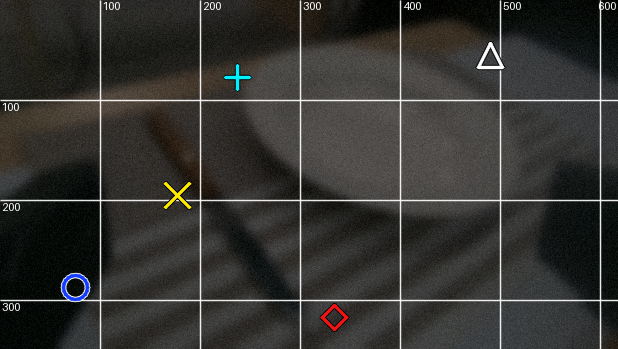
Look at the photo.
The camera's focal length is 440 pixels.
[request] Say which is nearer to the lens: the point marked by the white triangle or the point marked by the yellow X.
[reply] The point marked by the yellow X.
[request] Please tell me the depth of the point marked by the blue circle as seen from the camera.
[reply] 7.5 centimeters.
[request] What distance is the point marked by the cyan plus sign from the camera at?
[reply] 44.7 centimeters.
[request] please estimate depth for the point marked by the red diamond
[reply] 23.8 centimeters.
